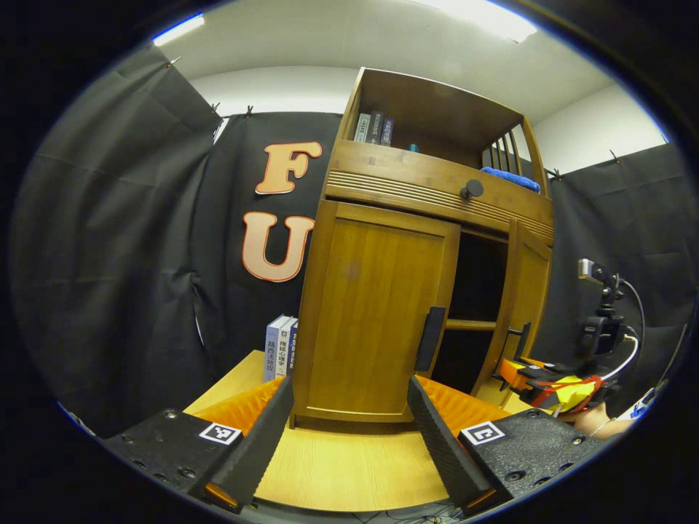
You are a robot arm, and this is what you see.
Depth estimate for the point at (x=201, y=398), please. 42.6 cm
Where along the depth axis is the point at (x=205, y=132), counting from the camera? 84.9 cm
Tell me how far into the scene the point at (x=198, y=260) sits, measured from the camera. 92.1 cm
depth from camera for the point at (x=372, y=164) 42.5 cm
